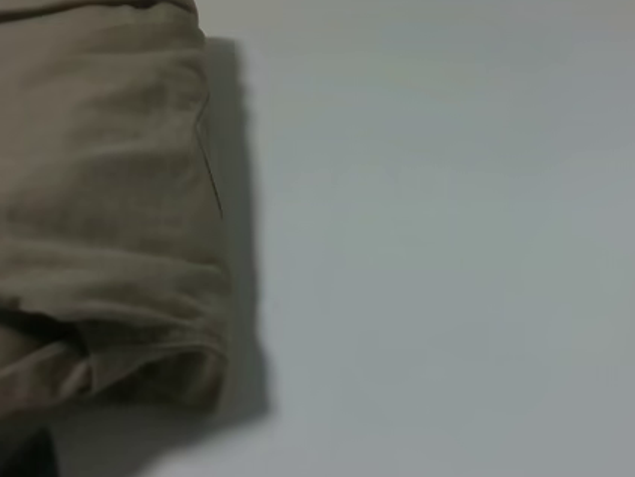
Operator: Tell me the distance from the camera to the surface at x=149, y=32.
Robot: Maybe 20.9 inches.
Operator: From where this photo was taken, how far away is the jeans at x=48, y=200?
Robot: It's about 16.9 inches away.
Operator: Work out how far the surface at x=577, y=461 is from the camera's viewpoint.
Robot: Roughly 16.3 inches.
